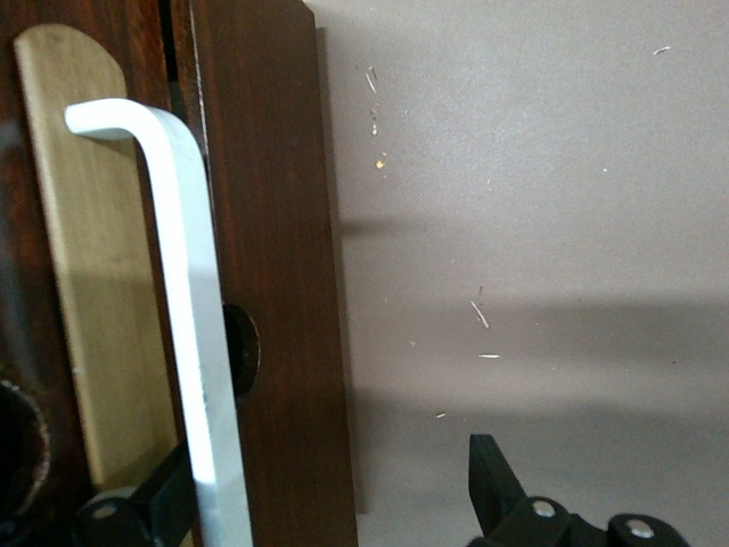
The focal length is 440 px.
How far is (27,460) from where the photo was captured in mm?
104

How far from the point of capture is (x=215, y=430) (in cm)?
11.9

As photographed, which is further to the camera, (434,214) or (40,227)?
(434,214)

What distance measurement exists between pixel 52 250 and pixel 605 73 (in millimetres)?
232

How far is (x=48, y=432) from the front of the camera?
107 millimetres

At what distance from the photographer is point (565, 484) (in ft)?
0.793

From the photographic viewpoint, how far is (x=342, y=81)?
0.248 metres

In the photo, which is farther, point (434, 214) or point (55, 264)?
point (434, 214)

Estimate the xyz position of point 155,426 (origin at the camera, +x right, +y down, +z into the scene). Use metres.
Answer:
(-0.065, 0.045, 0.134)

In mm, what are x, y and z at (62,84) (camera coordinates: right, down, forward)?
(-79, -50, 113)

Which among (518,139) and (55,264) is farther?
(518,139)

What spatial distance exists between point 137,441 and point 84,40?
11.4 cm

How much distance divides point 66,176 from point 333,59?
0.177 meters

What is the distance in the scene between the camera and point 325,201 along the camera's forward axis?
0.248m

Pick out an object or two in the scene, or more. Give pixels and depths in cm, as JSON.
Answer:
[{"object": "handle", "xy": [188, 308], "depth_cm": 11.2}]

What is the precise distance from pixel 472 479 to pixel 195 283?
0.104 metres

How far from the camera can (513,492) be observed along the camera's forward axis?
0.371 ft

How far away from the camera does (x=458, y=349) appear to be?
0.820 ft
